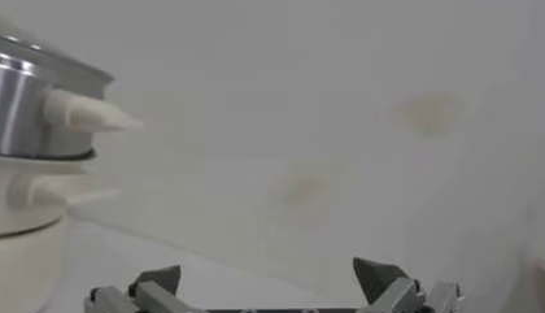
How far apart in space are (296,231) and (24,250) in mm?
447

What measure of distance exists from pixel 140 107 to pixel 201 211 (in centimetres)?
19.0

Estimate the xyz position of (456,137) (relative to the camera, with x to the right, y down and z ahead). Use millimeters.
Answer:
(292, -31, 702)

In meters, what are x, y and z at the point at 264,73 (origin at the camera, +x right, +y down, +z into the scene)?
(-0.014, -0.129, 0.678)

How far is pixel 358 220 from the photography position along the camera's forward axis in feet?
2.29

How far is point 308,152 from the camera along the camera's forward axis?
686 millimetres

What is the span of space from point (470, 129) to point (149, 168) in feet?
1.69

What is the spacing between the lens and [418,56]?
691mm

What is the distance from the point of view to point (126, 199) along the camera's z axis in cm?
66.7

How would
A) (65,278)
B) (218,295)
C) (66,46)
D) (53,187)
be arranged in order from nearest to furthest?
(53,187), (65,278), (218,295), (66,46)

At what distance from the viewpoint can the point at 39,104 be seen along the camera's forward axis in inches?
11.00

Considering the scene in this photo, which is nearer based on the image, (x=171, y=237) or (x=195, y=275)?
(x=195, y=275)

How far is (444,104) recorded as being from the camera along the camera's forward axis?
0.70 meters

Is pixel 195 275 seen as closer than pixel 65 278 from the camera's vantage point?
No

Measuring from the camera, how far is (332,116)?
68.6 cm

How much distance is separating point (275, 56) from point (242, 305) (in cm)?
37.5

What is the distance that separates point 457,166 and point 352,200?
178 millimetres

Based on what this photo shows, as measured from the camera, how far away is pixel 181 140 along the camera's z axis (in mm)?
672

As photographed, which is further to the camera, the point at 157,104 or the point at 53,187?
the point at 157,104

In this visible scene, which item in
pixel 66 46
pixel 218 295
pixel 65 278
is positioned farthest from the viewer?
pixel 66 46

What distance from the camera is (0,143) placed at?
0.26 m

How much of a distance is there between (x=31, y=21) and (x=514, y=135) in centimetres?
78.5

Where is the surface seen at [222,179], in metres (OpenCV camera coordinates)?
(-0.080, 0.037, 0.678)
